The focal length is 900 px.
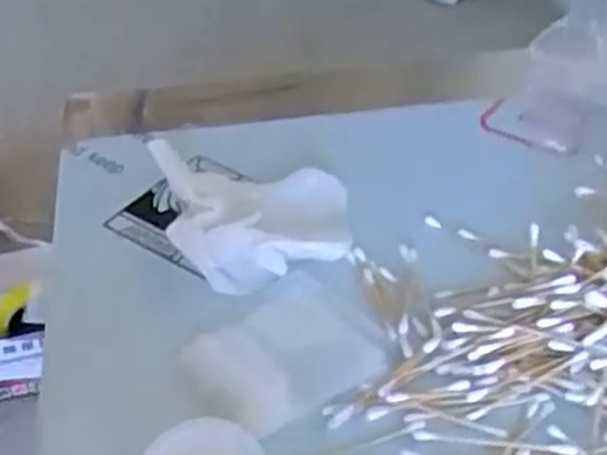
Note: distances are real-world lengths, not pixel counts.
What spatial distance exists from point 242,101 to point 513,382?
0.986 feet

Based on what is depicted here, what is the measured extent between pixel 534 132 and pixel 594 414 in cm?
24.5

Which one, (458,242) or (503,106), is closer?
(458,242)

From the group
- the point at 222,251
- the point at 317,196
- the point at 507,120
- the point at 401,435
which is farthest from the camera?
the point at 507,120

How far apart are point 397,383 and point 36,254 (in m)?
0.749

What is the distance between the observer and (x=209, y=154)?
0.606 metres

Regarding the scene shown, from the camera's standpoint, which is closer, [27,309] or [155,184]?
[155,184]

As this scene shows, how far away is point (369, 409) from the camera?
1.435 ft

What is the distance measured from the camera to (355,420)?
43.6 cm

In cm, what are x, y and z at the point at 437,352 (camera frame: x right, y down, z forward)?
(6.8, 6.4, 46.6)

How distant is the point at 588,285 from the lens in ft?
1.559

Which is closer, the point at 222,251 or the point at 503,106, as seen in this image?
the point at 222,251

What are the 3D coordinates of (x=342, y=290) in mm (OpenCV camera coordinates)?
(21, 35, 503)

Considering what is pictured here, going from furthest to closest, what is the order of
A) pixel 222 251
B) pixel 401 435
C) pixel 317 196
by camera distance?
pixel 317 196 > pixel 222 251 > pixel 401 435

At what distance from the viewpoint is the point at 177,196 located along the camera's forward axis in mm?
562

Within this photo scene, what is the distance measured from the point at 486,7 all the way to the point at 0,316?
1.109 metres

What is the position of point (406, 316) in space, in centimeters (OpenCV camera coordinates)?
(5.4, 4.7, 48.3)

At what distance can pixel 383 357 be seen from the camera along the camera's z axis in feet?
1.525

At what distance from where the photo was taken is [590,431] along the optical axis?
43.7 centimetres

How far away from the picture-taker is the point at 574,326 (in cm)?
46.6

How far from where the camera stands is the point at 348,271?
51.5cm

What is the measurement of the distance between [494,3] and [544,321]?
1.331 meters

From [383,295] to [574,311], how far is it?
0.099 m
